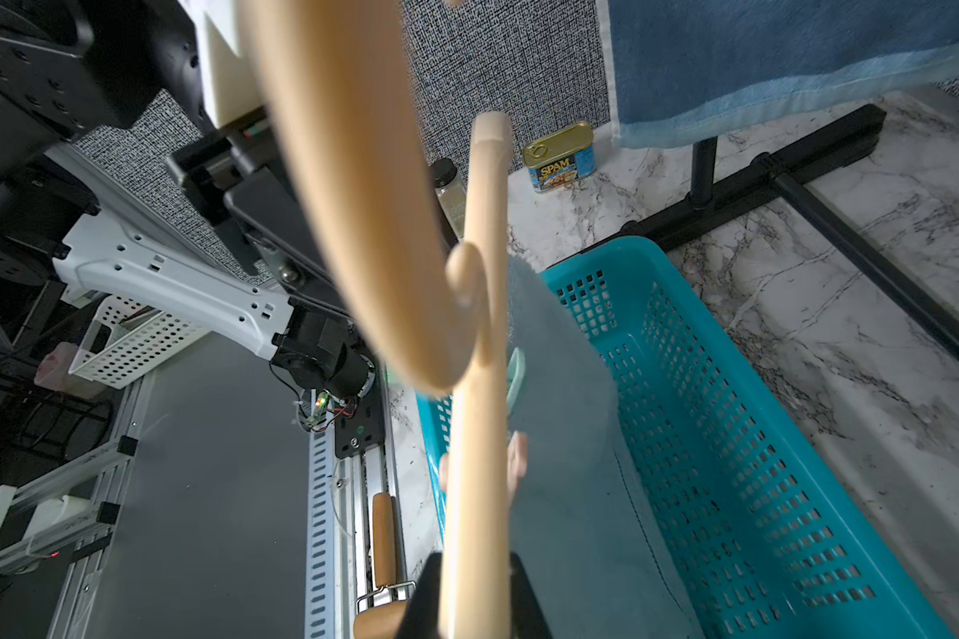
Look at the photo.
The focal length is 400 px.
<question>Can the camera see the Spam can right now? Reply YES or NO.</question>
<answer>YES</answer>
